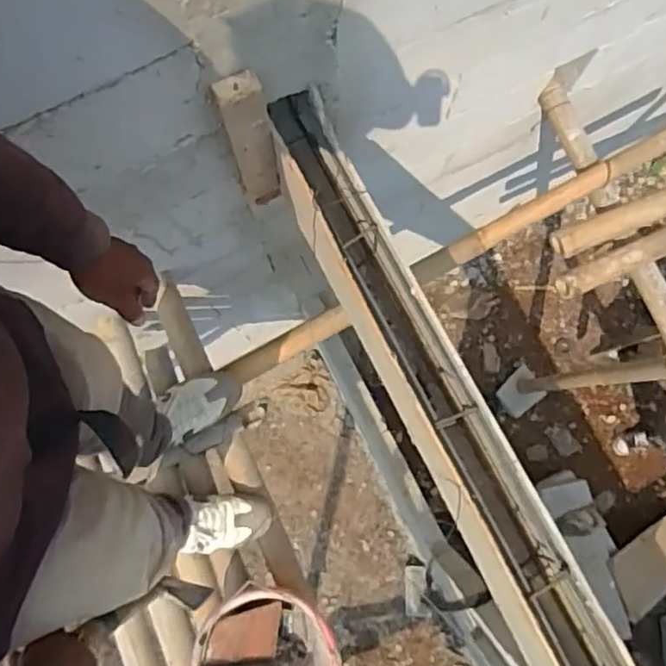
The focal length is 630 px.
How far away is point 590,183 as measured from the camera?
1.482 metres

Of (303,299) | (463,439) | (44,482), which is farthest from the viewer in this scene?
(303,299)

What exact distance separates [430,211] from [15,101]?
1701mm

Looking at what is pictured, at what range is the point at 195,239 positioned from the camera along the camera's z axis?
4.256 ft

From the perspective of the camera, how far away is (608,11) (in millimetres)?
1209

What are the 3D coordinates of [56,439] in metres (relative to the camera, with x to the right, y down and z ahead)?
(-0.231, 0.088, 0.535)

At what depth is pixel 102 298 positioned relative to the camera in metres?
0.646

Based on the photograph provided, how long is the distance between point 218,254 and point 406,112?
0.545m

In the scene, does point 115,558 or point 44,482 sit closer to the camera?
point 44,482

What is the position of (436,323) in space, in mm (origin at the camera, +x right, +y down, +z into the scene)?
(145, -16, 884)

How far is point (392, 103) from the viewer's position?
1.120 meters

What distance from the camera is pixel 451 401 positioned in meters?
0.993

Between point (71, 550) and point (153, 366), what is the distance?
786 millimetres

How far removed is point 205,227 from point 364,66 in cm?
49.6

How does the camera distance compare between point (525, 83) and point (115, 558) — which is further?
point (525, 83)

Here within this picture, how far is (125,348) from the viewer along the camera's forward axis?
1298mm

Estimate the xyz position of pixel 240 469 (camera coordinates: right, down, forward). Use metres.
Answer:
(-0.194, 0.282, 1.350)

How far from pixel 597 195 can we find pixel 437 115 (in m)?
0.492

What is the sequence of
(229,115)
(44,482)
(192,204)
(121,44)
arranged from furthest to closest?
(192,204) → (229,115) → (121,44) → (44,482)

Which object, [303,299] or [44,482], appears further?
[303,299]

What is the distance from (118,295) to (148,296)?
9.4 cm

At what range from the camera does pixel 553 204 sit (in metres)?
1.381

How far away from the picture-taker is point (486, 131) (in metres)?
1.550
